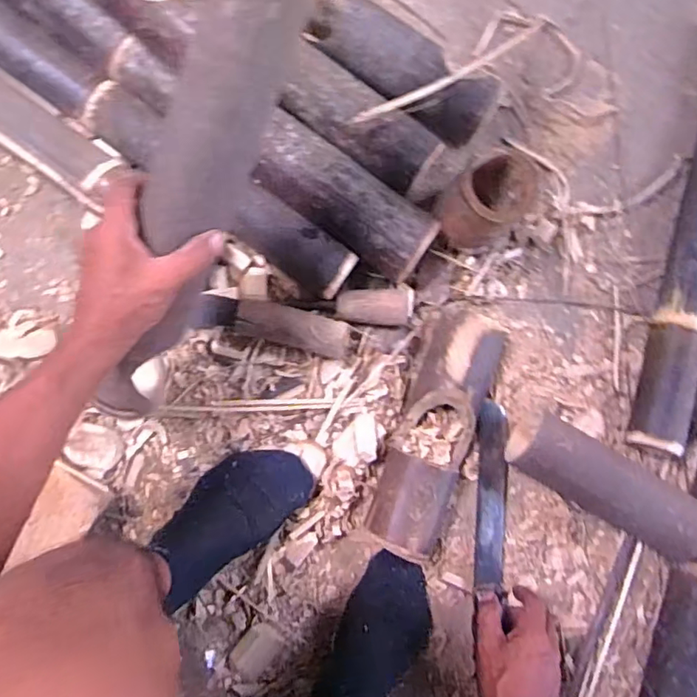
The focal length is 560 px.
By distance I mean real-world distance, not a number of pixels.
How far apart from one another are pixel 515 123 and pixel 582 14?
198 millimetres

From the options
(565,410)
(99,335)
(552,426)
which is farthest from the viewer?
(565,410)

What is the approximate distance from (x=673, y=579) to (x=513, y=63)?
2.163ft

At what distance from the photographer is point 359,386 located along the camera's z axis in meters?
0.66

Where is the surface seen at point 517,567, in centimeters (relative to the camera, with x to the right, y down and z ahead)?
(19.8, 25.5, 65.4)

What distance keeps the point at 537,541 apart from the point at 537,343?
0.24 m

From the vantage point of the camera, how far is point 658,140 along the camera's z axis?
0.73m

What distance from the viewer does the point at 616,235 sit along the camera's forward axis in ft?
2.35

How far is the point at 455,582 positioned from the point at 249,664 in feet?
0.80

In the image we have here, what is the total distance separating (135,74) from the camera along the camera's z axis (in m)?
0.60

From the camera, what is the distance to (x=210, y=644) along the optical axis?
2.003ft

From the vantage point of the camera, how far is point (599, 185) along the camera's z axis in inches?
28.75

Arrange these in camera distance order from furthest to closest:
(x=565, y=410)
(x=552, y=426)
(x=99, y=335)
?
1. (x=565, y=410)
2. (x=552, y=426)
3. (x=99, y=335)

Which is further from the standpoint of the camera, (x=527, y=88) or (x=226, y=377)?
(x=527, y=88)

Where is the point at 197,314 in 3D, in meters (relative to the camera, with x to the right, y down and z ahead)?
(-0.174, -0.040, 0.638)

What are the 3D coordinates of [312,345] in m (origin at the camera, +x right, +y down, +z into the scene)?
(-0.039, -0.003, 0.611)

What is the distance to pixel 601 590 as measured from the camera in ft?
2.17

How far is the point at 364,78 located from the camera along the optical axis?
642mm

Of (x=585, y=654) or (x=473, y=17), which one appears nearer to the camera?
(x=585, y=654)

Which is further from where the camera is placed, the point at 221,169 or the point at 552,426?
the point at 552,426

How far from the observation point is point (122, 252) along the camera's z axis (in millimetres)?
439

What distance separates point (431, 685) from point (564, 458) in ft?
0.96

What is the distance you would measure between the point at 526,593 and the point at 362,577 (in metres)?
0.18
